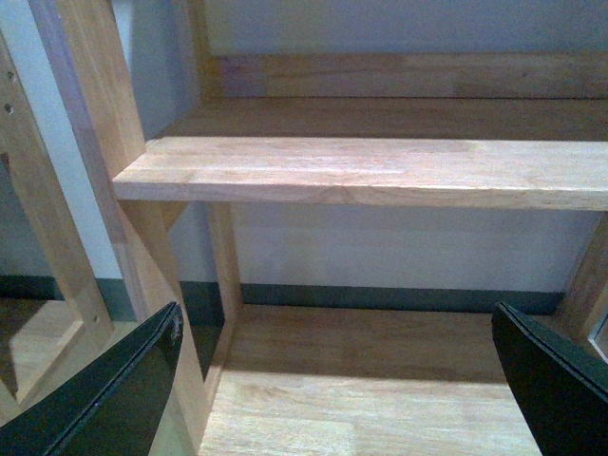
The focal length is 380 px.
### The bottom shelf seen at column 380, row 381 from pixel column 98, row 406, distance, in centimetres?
61.3 cm

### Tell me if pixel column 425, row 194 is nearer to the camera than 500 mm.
yep

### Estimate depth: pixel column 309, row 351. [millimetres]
664 mm

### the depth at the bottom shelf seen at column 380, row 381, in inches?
24.3 in

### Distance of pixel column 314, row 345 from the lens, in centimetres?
67.5 cm

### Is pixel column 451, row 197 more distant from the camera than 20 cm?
yep

